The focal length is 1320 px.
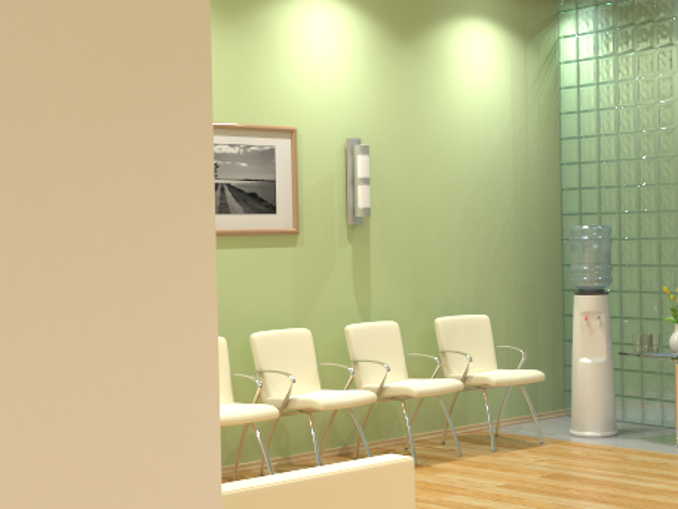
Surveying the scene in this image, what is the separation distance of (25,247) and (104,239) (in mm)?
191

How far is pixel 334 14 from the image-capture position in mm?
8839

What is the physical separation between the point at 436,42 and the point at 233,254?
2.35 m

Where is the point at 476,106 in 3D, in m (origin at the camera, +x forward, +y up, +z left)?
(9.73, 1.10, -1.03)

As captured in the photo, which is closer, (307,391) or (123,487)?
(123,487)

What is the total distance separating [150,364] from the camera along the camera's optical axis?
3111 millimetres

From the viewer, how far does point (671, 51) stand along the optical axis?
940cm

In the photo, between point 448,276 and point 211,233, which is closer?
point 211,233

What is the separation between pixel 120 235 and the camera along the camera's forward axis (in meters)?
3.06

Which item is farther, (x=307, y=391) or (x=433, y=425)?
(x=433, y=425)

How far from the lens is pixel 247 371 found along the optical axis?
27.4ft

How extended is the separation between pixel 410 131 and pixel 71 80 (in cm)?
641

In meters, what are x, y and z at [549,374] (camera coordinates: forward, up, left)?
(10.25, -0.95, -1.66)

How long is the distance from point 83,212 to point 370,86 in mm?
6181

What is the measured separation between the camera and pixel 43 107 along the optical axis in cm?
294

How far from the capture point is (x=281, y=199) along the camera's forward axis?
8540 millimetres

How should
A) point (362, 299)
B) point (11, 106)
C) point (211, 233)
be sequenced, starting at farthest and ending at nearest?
1. point (362, 299)
2. point (211, 233)
3. point (11, 106)

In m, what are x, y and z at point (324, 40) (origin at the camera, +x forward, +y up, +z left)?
(8.78, 1.42, 0.09)

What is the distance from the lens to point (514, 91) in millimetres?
9990

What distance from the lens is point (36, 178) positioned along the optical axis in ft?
9.61

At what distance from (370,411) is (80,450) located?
5.63 metres

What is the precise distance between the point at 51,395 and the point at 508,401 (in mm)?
7286

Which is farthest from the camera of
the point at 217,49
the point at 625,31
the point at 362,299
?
the point at 625,31
